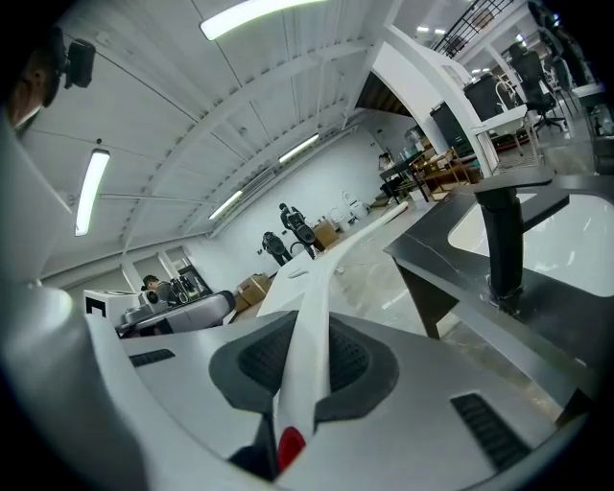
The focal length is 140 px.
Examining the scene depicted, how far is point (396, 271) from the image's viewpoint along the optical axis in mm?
1438

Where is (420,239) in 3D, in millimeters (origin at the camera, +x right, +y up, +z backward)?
(363, 5, -406)

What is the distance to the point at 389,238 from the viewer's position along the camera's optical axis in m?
2.170

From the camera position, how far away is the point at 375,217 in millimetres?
3565

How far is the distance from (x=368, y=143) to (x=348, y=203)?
2345 millimetres

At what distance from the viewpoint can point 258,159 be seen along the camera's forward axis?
10.013 feet

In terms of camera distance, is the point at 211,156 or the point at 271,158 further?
the point at 271,158

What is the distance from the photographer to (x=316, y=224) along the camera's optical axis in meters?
4.630

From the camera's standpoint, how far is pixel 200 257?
3.853 meters

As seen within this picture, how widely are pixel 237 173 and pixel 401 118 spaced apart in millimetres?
5138

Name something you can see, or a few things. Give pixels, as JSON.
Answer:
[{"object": "blade", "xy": [338, 254]}, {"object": "faucet", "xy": [503, 238]}, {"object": "white handle", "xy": [313, 321]}]

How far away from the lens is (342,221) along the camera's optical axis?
14.156ft

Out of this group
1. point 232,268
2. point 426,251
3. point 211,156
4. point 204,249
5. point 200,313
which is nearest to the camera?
point 200,313

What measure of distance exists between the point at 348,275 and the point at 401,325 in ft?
3.801

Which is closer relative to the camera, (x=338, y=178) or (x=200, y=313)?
(x=200, y=313)

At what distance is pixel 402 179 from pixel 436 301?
348.9 cm

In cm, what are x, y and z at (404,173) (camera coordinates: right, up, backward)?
(222.6, 158.2, -287.1)

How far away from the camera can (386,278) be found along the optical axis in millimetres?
1468
